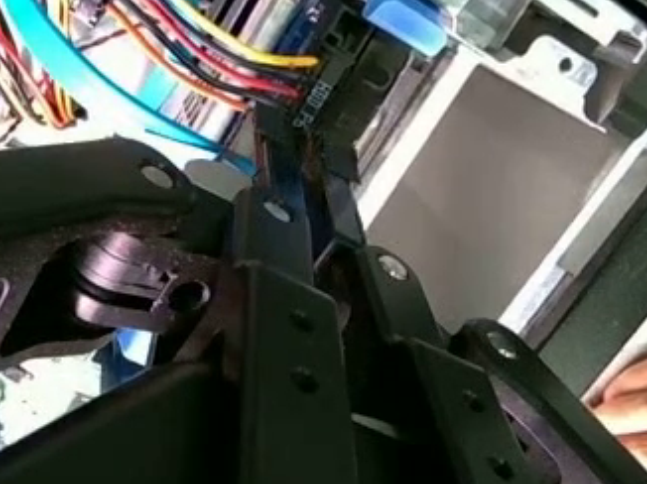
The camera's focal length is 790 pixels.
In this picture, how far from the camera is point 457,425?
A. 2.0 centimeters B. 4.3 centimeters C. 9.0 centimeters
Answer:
C
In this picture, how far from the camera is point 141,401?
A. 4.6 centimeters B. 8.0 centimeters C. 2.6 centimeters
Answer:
B
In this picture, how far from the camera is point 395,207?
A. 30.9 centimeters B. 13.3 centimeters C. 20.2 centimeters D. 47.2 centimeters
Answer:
A
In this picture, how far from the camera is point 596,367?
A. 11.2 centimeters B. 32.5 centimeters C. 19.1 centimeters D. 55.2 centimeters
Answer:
C
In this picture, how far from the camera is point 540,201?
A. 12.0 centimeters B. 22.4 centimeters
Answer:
B
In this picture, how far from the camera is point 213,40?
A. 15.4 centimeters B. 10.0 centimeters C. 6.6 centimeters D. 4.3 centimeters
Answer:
A
